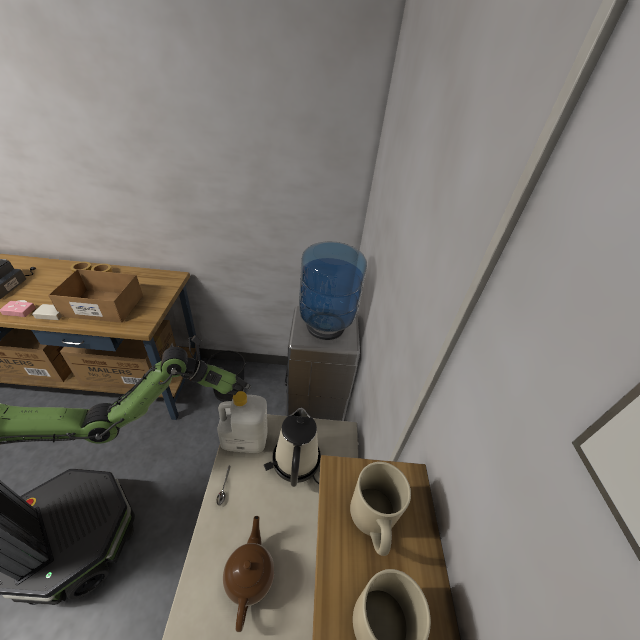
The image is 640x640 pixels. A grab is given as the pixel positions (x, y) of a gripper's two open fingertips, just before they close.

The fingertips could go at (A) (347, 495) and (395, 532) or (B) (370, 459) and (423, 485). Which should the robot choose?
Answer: A

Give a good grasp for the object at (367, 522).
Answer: [[350, 487], [404, 521]]

